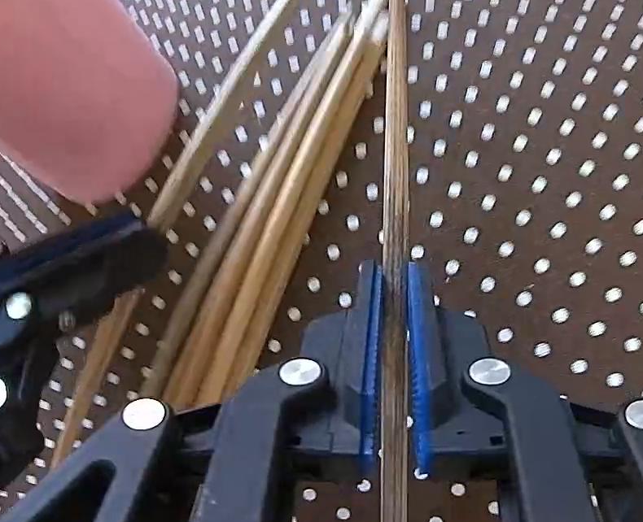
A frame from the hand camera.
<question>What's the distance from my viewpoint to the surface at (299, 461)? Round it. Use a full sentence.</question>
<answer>From the viewpoint of this photo, the surface at (299, 461) is 3 in away.</answer>
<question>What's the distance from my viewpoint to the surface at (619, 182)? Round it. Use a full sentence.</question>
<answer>From the viewpoint of this photo, the surface at (619, 182) is 5 in away.</answer>
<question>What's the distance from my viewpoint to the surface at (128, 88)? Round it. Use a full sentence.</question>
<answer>From the viewpoint of this photo, the surface at (128, 88) is 7 in away.</answer>
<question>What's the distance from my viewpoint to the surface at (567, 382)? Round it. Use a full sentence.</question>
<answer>From the viewpoint of this photo, the surface at (567, 382) is 5 in away.</answer>
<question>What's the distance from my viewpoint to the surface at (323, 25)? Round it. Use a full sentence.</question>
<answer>From the viewpoint of this photo, the surface at (323, 25) is 8 in away.</answer>
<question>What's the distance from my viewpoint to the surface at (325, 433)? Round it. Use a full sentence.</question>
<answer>From the viewpoint of this photo, the surface at (325, 433) is 3 in away.</answer>
